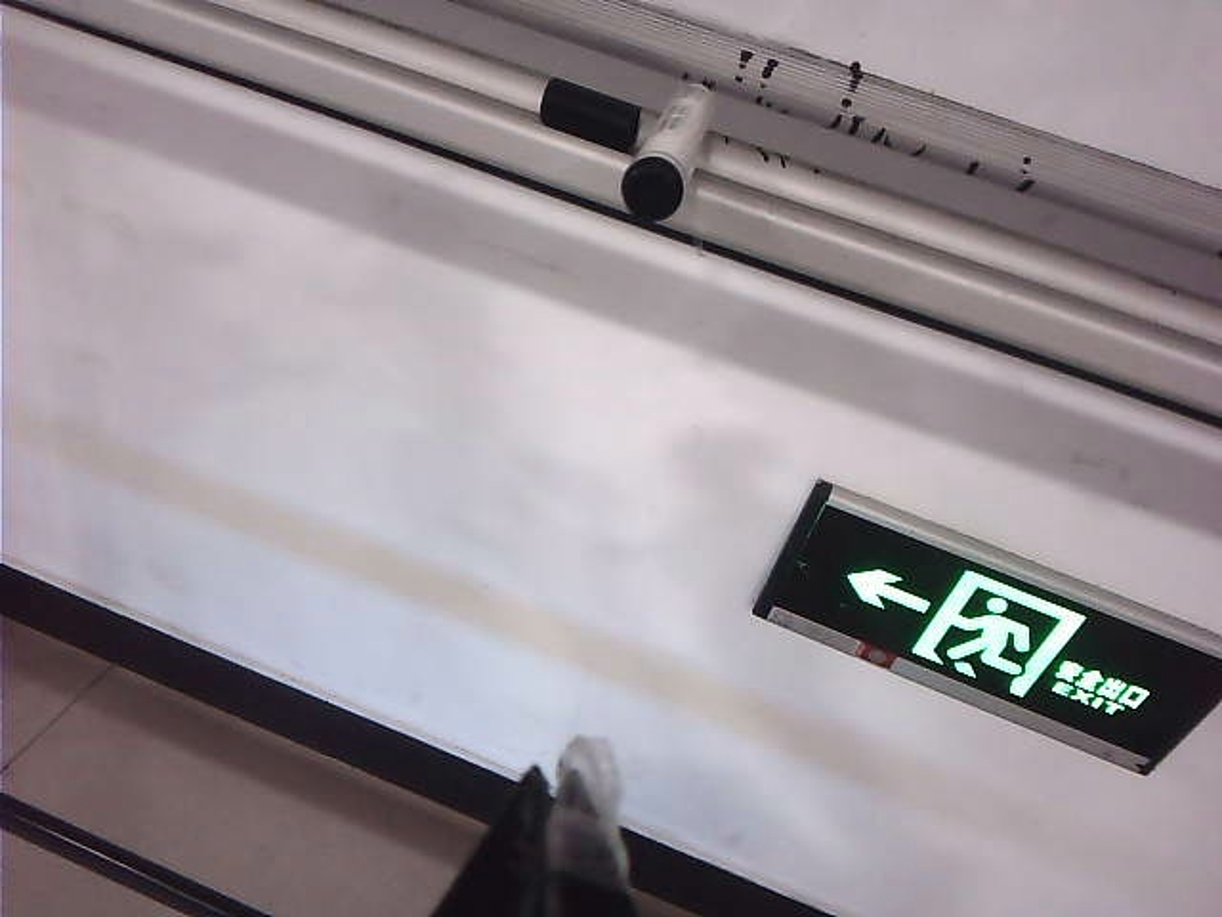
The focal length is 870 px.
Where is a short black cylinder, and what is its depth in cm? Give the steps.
Position in the image: (589, 113)
Edges: (541, 99), (639, 132)
Apparent size = sqrt((639 - 541)^2 + (132 - 99)^2) = 103 px
True size ≈ 3.4 cm
Depth = focal length * true size / apparent size = 870 * 3.4 / 103 = 28.7 cm
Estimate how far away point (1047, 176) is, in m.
0.289
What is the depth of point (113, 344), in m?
0.680
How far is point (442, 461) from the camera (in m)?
0.659
